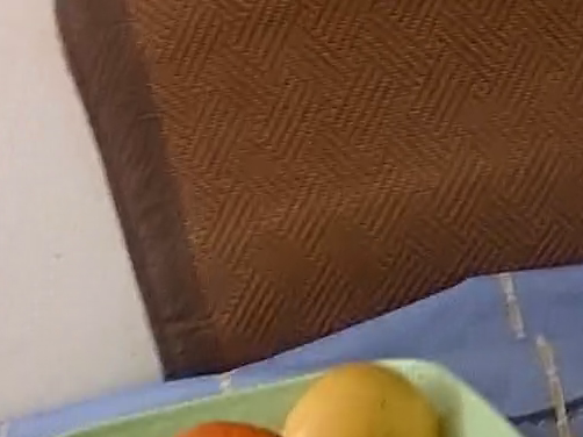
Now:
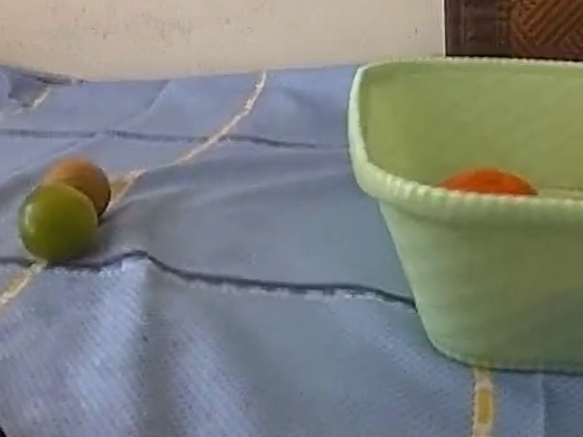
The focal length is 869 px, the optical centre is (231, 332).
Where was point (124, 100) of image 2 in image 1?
out of view
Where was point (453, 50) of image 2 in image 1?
[163, 370]
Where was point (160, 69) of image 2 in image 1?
out of view
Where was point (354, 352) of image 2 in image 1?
out of view
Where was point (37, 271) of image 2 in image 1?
out of view
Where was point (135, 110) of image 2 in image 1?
out of view
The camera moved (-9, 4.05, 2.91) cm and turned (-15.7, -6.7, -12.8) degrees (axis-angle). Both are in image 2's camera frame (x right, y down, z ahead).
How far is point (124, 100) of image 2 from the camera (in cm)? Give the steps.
Match in image 1: out of view, so can't triangulate
Depth by eye ~ 51.1 cm
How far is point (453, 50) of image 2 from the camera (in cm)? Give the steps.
Match in image 1: (163, 370)
Lens distortion: too large to triangulate
Depth by eye ~ 45.1 cm
